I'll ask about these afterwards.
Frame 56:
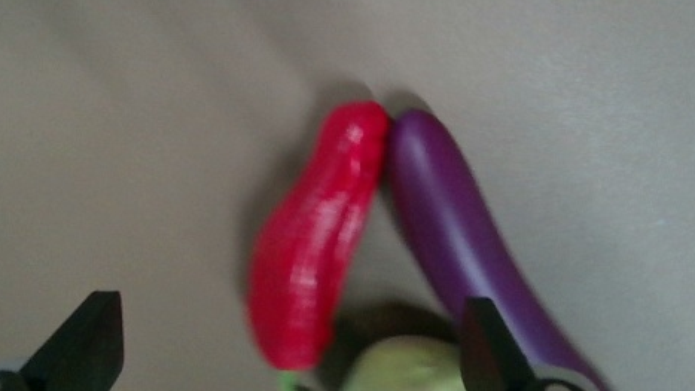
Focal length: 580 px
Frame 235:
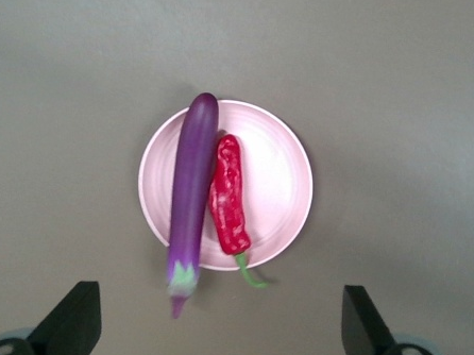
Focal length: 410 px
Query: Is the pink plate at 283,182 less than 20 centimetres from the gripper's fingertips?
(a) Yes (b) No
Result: (b) No
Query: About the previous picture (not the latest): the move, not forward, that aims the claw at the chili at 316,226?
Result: right: 0.5 centimetres, up: 0.6 centimetres
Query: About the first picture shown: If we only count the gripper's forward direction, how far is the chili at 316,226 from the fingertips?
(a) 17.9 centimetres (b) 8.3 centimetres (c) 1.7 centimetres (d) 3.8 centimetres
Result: (b) 8.3 centimetres
